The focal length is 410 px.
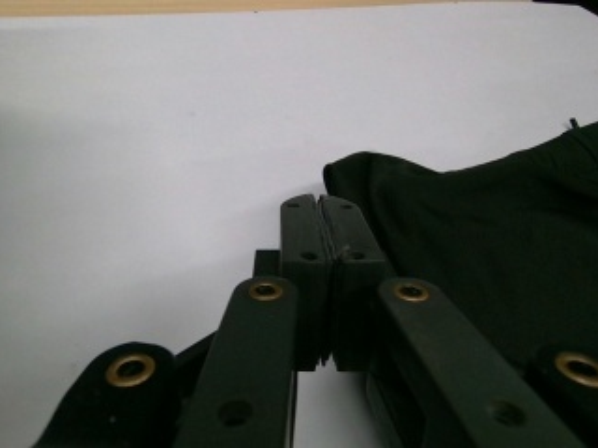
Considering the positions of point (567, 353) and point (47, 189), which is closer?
point (567, 353)

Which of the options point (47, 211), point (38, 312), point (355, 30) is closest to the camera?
point (38, 312)

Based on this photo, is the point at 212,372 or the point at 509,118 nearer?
the point at 212,372

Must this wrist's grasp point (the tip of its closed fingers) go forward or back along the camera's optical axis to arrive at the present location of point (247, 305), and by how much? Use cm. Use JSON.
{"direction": "back", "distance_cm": 4.2}

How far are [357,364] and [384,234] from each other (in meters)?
0.103

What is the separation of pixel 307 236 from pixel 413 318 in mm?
32

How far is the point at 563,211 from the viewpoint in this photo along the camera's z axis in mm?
215

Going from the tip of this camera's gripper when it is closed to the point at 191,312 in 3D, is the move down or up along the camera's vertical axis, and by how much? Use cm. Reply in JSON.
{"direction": "down", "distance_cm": 2.5}

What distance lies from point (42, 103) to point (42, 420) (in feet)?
0.509

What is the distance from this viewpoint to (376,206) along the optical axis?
18.4 centimetres

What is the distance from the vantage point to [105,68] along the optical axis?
0.229m

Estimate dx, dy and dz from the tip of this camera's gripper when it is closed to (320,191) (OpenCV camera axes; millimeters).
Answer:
(4, -24, 88)

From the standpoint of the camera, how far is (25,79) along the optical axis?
20.9 cm

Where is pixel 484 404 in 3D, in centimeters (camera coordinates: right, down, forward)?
(2.4, 2.4, 5.4)

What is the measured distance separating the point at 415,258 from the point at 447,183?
5.2 centimetres

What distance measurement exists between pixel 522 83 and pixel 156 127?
0.907 ft

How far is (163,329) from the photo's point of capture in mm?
143

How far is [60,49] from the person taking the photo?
0.232 metres

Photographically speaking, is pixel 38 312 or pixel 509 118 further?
pixel 509 118

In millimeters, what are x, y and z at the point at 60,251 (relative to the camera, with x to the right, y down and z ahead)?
(-92, 10, 153)

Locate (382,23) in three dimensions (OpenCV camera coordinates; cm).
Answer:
(6.8, -16.5, 33.3)

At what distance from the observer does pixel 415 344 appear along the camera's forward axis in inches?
2.55

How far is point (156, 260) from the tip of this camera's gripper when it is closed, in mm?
78

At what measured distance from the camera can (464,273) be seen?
0.589ft

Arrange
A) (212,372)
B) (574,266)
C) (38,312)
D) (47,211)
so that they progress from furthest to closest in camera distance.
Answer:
(574,266) → (47,211) → (38,312) → (212,372)

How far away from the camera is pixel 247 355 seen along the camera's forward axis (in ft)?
0.198

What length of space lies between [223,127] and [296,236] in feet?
0.461
